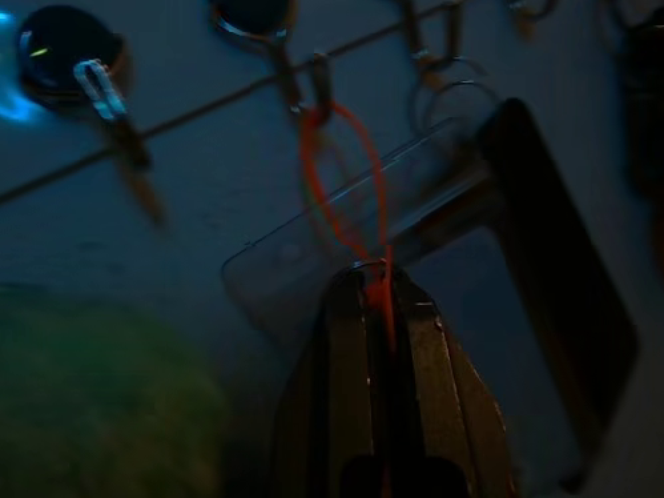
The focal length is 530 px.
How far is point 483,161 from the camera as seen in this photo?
15.9 centimetres

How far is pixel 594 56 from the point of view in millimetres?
177

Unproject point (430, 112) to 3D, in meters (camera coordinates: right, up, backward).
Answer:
(0.028, 0.039, -0.150)

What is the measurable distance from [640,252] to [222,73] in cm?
16.1

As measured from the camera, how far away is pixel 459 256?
15.6 centimetres

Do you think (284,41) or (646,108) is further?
(646,108)

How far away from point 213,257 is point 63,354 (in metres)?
0.050

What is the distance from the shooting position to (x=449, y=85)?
15.2 centimetres

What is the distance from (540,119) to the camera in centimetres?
16.9

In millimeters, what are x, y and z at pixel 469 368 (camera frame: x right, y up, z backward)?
(20, -18, -79)

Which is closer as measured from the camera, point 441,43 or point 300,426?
point 300,426

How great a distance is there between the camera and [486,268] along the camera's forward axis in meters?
0.160

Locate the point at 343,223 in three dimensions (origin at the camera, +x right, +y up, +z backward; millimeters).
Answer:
(3, 7, -140)

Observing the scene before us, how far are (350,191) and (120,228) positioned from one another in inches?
2.27

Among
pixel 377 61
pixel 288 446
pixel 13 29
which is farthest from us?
pixel 377 61

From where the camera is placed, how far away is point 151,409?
8.1 cm

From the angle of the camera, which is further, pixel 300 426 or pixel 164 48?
pixel 164 48

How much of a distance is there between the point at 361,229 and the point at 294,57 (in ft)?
0.155

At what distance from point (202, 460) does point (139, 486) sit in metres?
0.011

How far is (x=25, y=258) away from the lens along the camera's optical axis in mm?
108

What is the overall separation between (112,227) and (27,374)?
0.153 feet

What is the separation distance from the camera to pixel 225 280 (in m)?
0.128

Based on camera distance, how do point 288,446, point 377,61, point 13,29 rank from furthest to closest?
point 377,61, point 13,29, point 288,446
